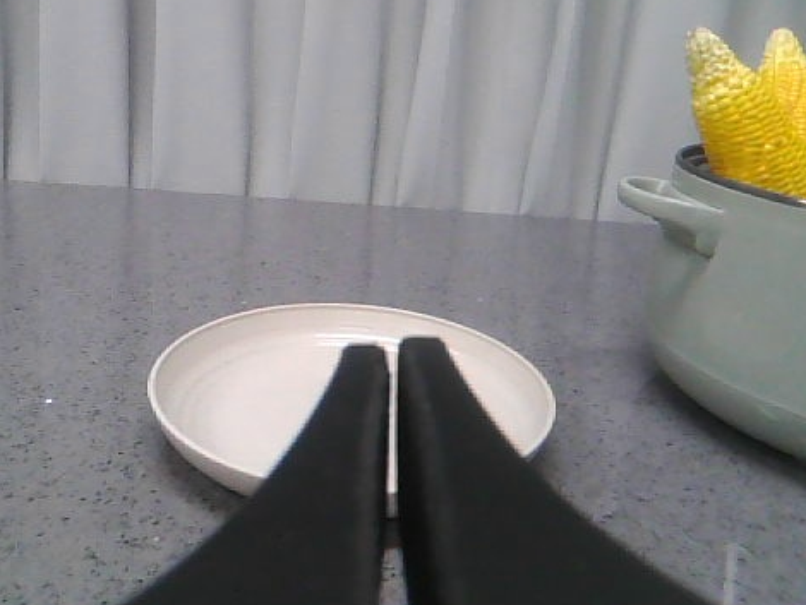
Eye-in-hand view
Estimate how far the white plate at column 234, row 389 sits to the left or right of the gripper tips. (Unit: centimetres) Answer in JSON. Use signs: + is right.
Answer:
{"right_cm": -7.3}
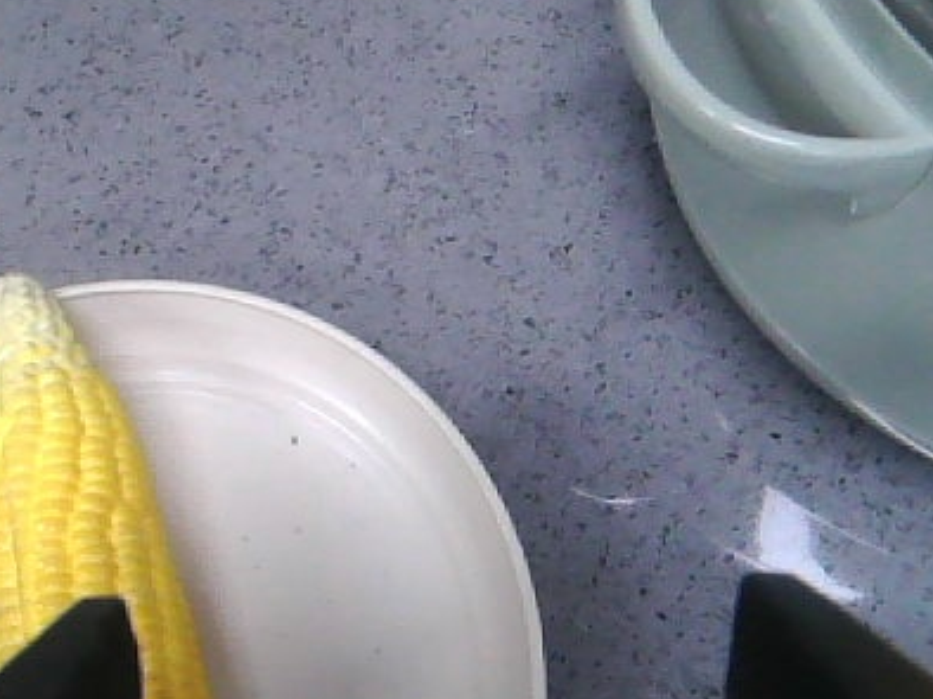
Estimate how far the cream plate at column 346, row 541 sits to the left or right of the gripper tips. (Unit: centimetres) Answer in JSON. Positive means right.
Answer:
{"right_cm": -2.0}
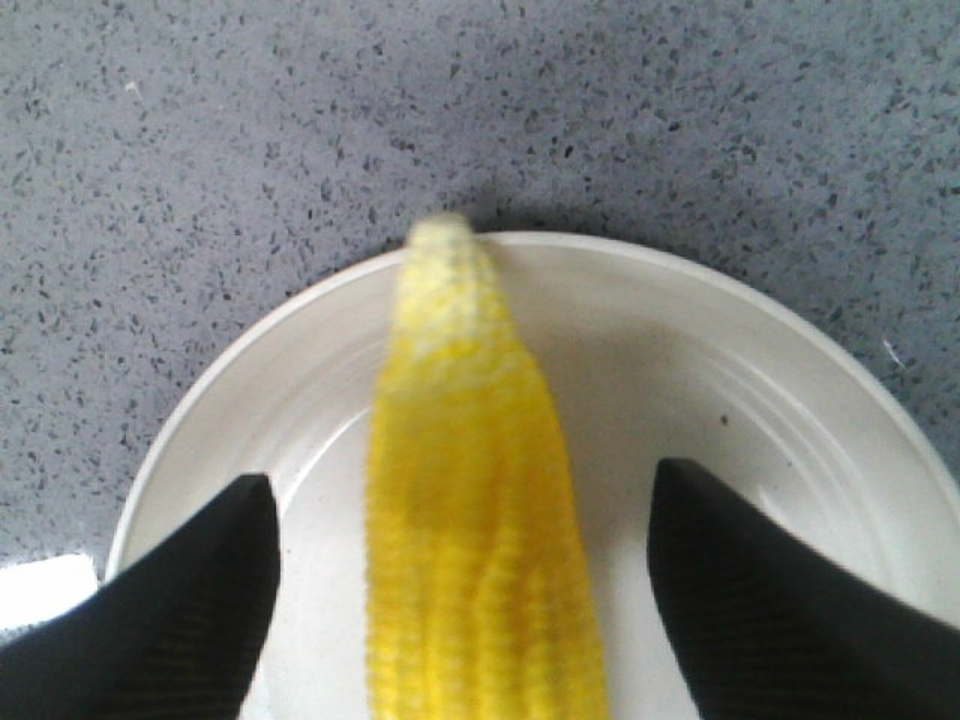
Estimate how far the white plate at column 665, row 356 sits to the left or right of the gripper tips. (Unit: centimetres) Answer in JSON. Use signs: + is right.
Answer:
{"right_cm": 4.4}
